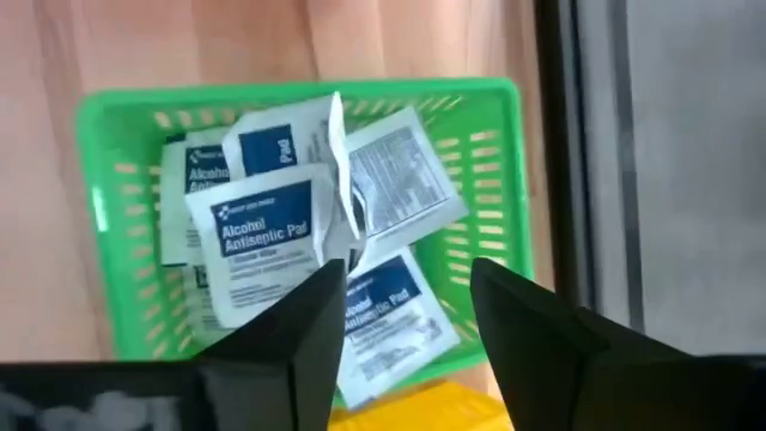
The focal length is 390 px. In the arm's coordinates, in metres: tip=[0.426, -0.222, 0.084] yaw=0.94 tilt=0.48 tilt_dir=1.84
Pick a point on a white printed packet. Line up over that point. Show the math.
White printed packet: at (400, 331)
Spot straight below the gripper: (381, 267)
Offset right in the image ≈ 0.007 m
Offset up in the image ≈ -0.023 m
Image right, in the arm's axes = (cos(yaw), sin(yaw)) = (cos(0.94), sin(0.94)) = (0.590, 0.808)
Image up, in the arm's axes = (-sin(yaw), cos(yaw)) = (-0.808, 0.590)
Move = offset right × image right + offset up × image up = 0.007 × (0.590, 0.808) + (-0.023) × (-0.808, 0.590) = (0.023, -0.008) m
Target = tip + move = (0.426, -0.222) + (0.023, -0.008) = (0.449, -0.230) m
Length of the move = √(0.023² + (-0.008)²) = 0.024 m
Already lined up (within 0.02 m)? 0.024 ≥ 0.02, so no
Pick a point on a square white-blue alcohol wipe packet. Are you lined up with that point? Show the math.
Square white-blue alcohol wipe packet: at (261, 216)
Spot straight below the gripper: (381, 267)
Offset right in the image ≈ -0.042 m
Offset up in the image ≈ 0.018 m
Image right, in the arm's axes = (cos(yaw), sin(yaw)) = (cos(0.94), sin(0.94)) = (0.590, 0.808)
Image up, in the arm's axes = (-sin(yaw), cos(yaw)) = (-0.808, 0.590)
Move = offset right × image right + offset up × image up = -0.042 × (0.590, 0.808) + 0.018 × (-0.808, 0.590) = (-0.039, -0.023) m
Target = tip + move = (0.426, -0.222) + (-0.039, -0.023) = (0.387, -0.245) m
Length of the move = √((-0.039)² + (-0.023)²) = 0.045 m
Lined up (within 0.02 m)? 0.045 ≥ 0.02, so no
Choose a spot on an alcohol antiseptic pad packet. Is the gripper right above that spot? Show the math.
Alcohol antiseptic pad packet: at (413, 201)
Spot straight below the gripper: (381, 267)
Offset right in the image ≈ 0.013 m
Offset up in the image ≈ 0.024 m
Image right, in the arm's axes = (cos(yaw), sin(yaw)) = (cos(0.94), sin(0.94)) = (0.590, 0.808)
Image up, in the arm's axes = (-sin(yaw), cos(yaw)) = (-0.808, 0.590)
Move = offset right × image right + offset up × image up = 0.013 × (0.590, 0.808) + 0.024 × (-0.808, 0.590) = (-0.012, 0.025) m
Target = tip + move = (0.426, -0.222) + (-0.012, 0.025) = (0.414, -0.197) m
Length of the move = √((-0.012)² + 0.025²) = 0.028 m
Lined up (within 0.02 m)? 0.028 ≥ 0.02, so no
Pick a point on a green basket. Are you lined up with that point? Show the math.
Green basket: at (469, 109)
Spot straight below the gripper: (381, 267)
Offset right in the image ≈ 0.046 m
Offset up in the image ≈ 0.066 m
Image right, in the arm's axes = (cos(yaw), sin(yaw)) = (cos(0.94), sin(0.94)) = (0.590, 0.808)
Image up, in the arm's axes = (-sin(yaw), cos(yaw)) = (-0.808, 0.590)
Move = offset right × image right + offset up × image up = 0.046 × (0.590, 0.808) + 0.066 × (-0.808, 0.590) = (-0.026, 0.076) m
Target = tip + move = (0.426, -0.222) + (-0.026, 0.076) = (0.400, -0.146) m
Length of the move = √((-0.026)² + 0.076²) = 0.080 m
Lined up (within 0.02 m)? 0.080 ≥ 0.02, so no
